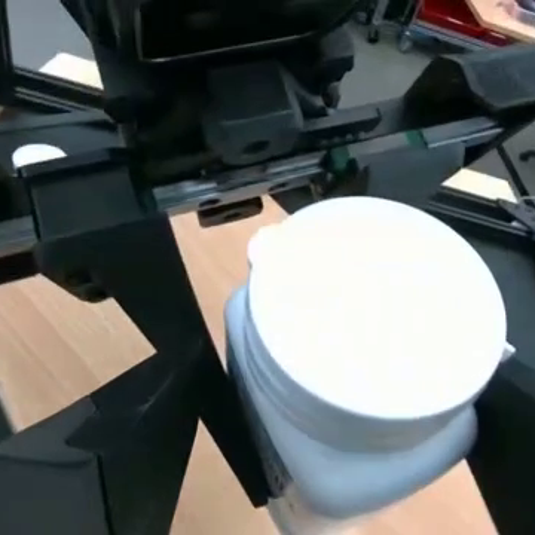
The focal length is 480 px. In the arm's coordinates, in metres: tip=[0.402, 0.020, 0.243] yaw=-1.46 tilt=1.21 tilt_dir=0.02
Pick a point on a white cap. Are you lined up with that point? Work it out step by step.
White cap: at (375, 318)
Spot straight below the gripper: (318, 352)
Error right in the image ≈ -0.002 m
Error up in the image ≈ -0.021 m (measured in the arm's xy plane; from this camera angle, the point appears above the landing spot)
Image right, in the arm's axes = (cos(yaw), sin(yaw)) = (cos(-1.46), sin(-1.46)) = (0.111, -0.994)
Image up, in the arm's axes = (-sin(yaw), cos(yaw)) = (0.994, 0.111)
Move = error right × image right + error up × image up = -0.002 × (0.111, -0.994) + (-0.021) × (0.994, 0.111) = (-0.021, 0.000) m
Goal = tip + move = (0.402, 0.020) + (-0.021, 0.000) = (0.381, 0.020) m
Distance to move = √((-0.021)² + 0.000²) = 0.021 m
Lined up (within 0.02 m)? 0.021 ≥ 0.02, so no
